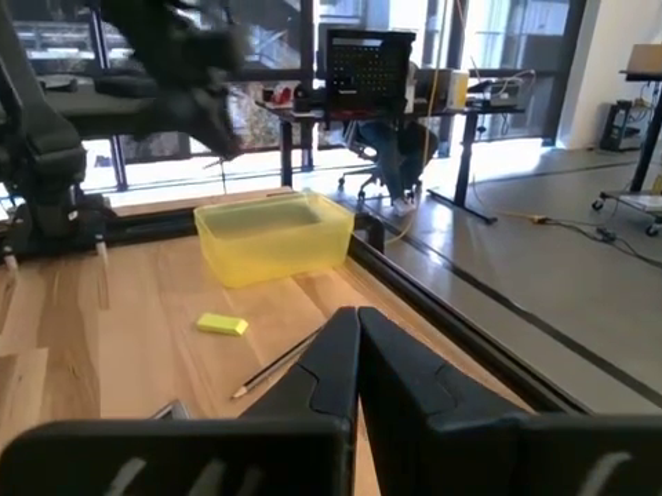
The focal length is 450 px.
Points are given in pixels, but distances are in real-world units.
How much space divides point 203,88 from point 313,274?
0.831ft

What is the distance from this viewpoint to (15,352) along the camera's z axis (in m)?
0.409

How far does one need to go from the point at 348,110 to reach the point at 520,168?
280.6 cm

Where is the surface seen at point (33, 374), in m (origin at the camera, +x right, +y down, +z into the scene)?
(-0.261, 0.111, 0.383)

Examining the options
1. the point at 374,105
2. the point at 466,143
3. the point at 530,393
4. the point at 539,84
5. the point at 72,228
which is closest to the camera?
the point at 530,393

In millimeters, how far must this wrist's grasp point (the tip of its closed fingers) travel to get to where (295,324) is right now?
367

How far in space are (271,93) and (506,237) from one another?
173.6 cm

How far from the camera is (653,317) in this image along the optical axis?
210.3 cm

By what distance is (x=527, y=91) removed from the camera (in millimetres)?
2930

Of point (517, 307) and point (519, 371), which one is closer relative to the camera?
point (519, 371)

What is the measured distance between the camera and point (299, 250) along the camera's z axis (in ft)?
1.812

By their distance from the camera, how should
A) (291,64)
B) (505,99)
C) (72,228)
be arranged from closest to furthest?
(72,228), (505,99), (291,64)

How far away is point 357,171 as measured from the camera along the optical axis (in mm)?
3697

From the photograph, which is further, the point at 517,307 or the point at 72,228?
the point at 517,307

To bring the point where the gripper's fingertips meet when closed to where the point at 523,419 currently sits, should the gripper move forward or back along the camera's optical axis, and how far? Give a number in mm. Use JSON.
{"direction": "back", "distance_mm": 71}

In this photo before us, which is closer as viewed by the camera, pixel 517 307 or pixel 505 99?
pixel 517 307

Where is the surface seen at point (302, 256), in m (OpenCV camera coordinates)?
(-0.036, 0.011, 0.559)

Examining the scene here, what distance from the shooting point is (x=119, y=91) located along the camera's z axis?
1032mm

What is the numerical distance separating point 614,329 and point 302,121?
5.804ft

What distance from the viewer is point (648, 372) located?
1735 mm

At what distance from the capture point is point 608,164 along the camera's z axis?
473.8 cm

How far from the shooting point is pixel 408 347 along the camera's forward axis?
0.267ft

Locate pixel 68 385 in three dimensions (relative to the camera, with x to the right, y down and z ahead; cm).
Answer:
(-22.4, 11.7, 37.2)

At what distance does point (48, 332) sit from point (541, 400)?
0.461 metres

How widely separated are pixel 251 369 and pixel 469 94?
108.96 inches

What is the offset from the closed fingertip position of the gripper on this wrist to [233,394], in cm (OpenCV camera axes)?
(-8.9, 10.3, 25.9)

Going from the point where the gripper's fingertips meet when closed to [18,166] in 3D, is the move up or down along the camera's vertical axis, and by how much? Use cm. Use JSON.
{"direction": "up", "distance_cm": 12.1}
